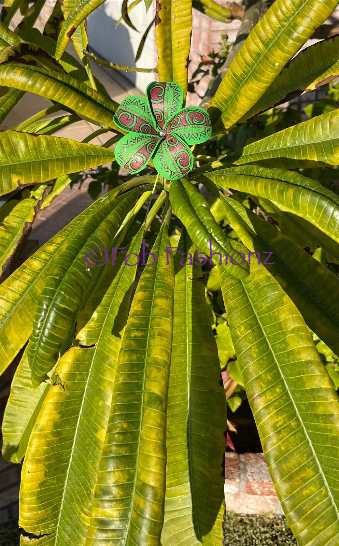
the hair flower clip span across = 110 millimetres
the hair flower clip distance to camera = 599 millimetres
